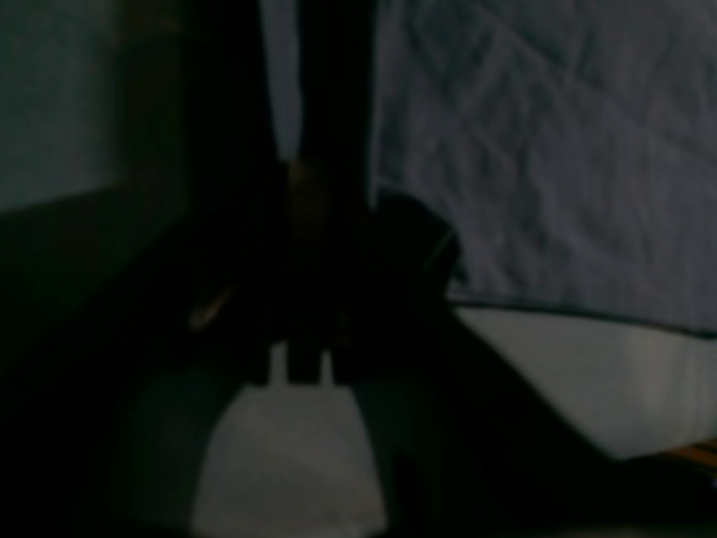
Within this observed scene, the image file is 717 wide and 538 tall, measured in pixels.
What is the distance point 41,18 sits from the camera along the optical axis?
7.9cm

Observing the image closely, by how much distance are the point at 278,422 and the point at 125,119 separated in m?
0.07

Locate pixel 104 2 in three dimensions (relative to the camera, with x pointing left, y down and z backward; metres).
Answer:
(0.045, -0.047, -0.085)

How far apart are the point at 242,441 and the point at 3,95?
0.08 metres

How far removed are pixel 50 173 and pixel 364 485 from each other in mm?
102

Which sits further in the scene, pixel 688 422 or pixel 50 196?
pixel 688 422

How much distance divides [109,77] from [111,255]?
32 mm

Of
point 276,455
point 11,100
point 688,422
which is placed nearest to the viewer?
point 11,100

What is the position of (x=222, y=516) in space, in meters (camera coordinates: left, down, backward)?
(0.028, 0.051, -0.107)

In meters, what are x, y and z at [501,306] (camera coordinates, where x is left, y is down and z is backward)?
(-0.045, 0.012, -0.174)

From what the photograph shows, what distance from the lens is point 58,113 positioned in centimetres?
8.2

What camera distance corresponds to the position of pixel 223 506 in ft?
0.35

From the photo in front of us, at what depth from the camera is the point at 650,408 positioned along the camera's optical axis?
23.8 centimetres

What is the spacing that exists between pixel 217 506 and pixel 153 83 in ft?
0.28

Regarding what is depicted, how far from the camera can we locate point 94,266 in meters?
0.09

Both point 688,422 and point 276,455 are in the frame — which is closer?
point 276,455

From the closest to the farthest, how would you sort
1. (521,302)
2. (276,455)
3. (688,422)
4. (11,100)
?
(11,100), (276,455), (521,302), (688,422)

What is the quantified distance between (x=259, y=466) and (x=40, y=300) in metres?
0.06

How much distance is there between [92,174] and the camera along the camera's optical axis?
0.09m

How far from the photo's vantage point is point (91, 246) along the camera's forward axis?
0.286 feet

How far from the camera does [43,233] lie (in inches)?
3.22

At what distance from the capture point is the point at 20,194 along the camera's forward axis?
79 millimetres

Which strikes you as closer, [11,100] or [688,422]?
[11,100]
